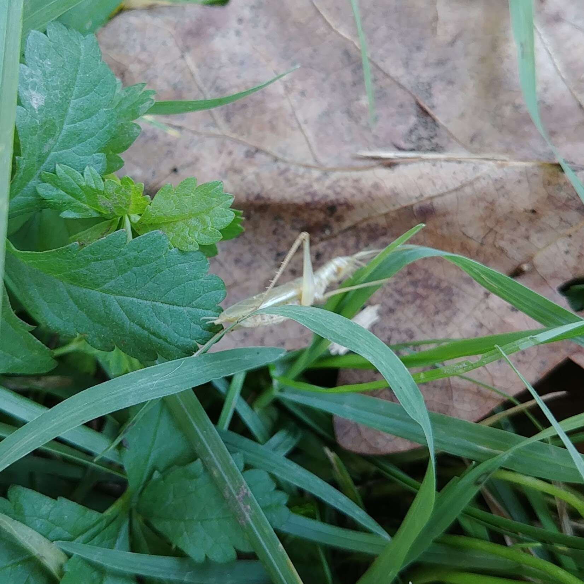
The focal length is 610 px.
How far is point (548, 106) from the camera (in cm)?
7.1
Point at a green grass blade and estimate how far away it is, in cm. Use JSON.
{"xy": [434, 351], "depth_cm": 6.4}
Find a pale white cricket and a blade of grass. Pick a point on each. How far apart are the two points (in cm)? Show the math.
Pale white cricket: pixel (297, 287), depth ≈ 7.1 cm
Blade of grass: pixel (298, 478), depth ≈ 6.7 cm
Gap in the image plane ≈ 2.1 cm
Depth gap = 7.1 − 6.7 = 0.4 cm
Straight-line distance = √(gap in the image plane² + depth gap²) = √(2.1² + 0.4²) = 2.1 cm
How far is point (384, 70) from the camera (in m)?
0.073
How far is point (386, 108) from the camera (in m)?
0.073
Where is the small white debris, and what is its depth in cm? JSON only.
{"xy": [360, 320], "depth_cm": 7.1}
